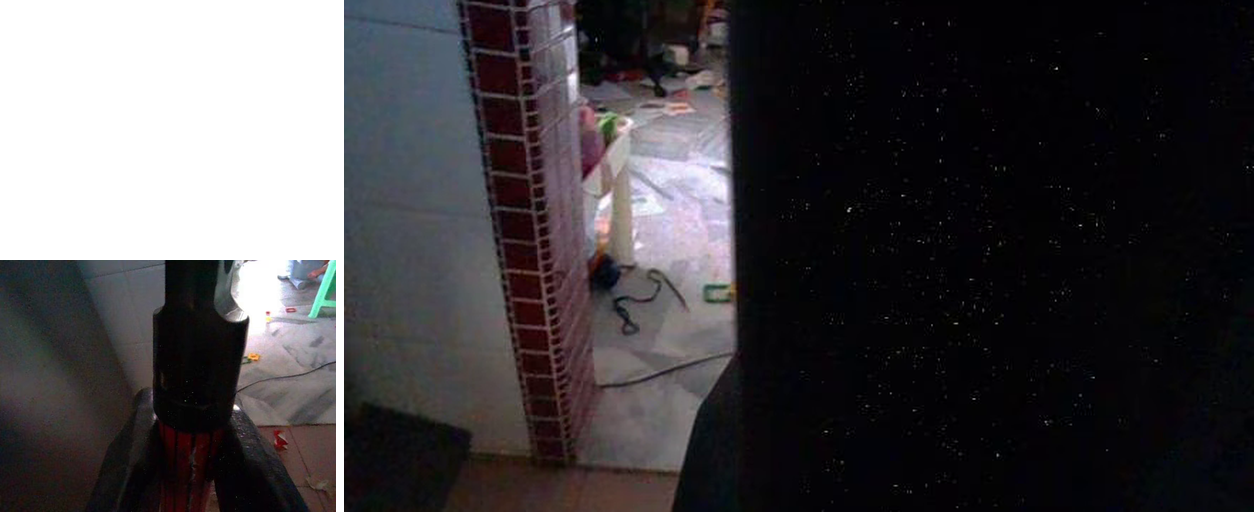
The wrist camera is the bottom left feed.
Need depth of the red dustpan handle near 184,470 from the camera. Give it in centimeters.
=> 7.0
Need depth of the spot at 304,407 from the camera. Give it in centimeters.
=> 100.3
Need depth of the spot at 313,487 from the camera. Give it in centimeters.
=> 75.3
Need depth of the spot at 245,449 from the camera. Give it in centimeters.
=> 6.0
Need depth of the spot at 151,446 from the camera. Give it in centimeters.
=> 6.2
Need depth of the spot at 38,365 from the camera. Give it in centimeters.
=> 40.8
